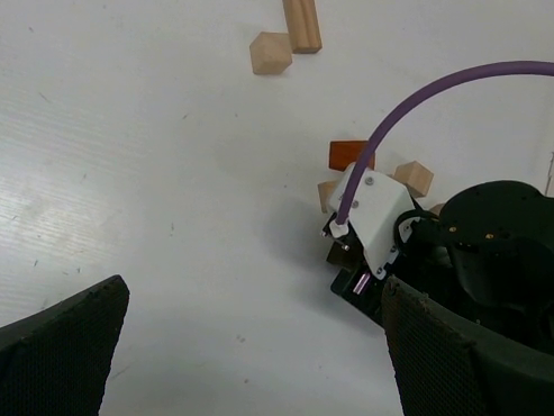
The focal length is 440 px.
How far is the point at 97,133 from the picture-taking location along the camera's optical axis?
14.75 inches

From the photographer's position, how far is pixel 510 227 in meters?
0.232

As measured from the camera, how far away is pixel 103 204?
0.370 meters

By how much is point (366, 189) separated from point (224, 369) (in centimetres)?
21.2

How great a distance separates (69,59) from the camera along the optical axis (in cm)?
37.2

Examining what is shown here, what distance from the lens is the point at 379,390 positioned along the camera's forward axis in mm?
467

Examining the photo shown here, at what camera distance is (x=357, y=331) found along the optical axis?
1.522 feet

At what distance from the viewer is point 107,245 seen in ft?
1.206

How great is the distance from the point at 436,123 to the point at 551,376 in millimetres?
516

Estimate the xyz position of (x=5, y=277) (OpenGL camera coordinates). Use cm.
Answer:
(-21.1, -5.3, -33.3)

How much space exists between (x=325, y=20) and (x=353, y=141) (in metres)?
0.133

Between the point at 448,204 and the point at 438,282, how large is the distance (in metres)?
0.077

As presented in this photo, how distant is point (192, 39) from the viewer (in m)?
0.421

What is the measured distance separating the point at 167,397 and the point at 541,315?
295 millimetres

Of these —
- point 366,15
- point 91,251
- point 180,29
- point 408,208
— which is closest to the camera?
point 408,208

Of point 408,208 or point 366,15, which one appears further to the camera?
point 366,15

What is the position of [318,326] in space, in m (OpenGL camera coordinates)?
(0.042, -0.121, -0.444)

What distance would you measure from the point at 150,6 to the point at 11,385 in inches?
15.51

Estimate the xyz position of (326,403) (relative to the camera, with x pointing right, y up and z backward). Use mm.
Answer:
(50, -199, -438)

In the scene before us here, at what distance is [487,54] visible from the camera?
0.596 metres

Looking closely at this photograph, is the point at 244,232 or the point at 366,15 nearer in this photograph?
the point at 244,232

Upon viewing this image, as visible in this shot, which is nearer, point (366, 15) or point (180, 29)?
point (180, 29)

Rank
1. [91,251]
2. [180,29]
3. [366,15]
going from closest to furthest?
[91,251] → [180,29] → [366,15]
